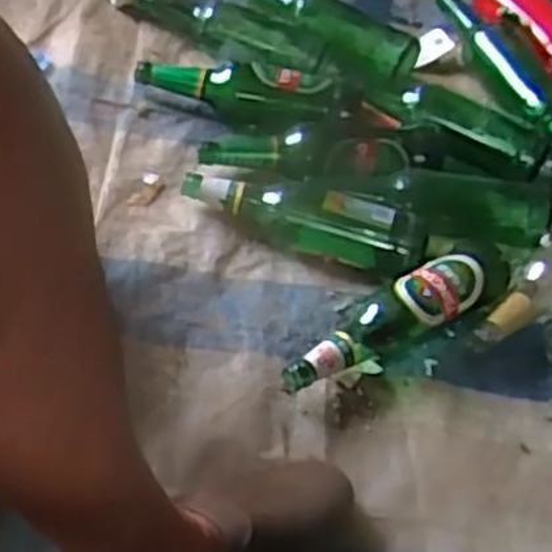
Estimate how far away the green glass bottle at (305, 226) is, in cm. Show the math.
Endpoints: (183, 180), (425, 254)
Real size ≈ 27.0 cm
Size in the image = sqrt((425 - 183)^2 + (254 - 180)^2) = 253 px
Focal length ≈ 820 px
Depth = focal length * real size / size in the image = 820 * 27.0 / 253 = 87.5 cm
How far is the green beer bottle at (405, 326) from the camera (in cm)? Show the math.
Endpoints: (285, 390), (495, 256)
Real size ≈ 24.7 cm
Size in the image = sqrt((495 - 285)^2 + (390 - 256)^2) = 249 px
Depth = focal length * real size / size in the image = 820 * 24.7 / 249 = 81.3 cm
